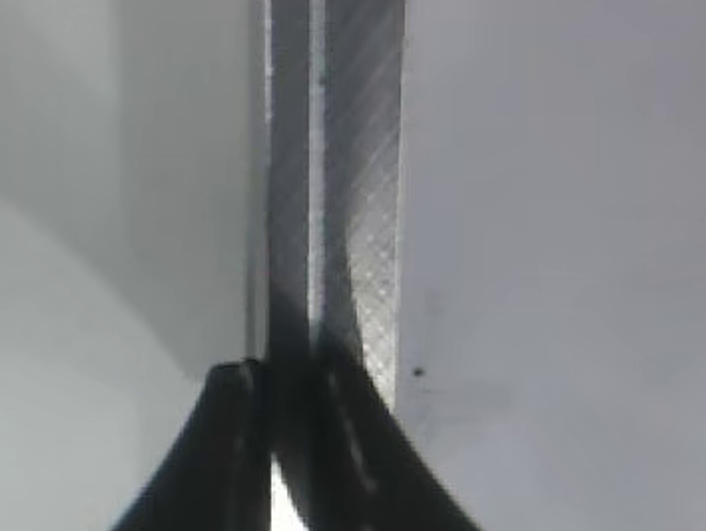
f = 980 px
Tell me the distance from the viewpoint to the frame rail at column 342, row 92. 10.7 centimeters
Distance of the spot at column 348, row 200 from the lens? 11.1 centimeters
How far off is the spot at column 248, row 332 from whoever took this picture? 12.2 centimeters
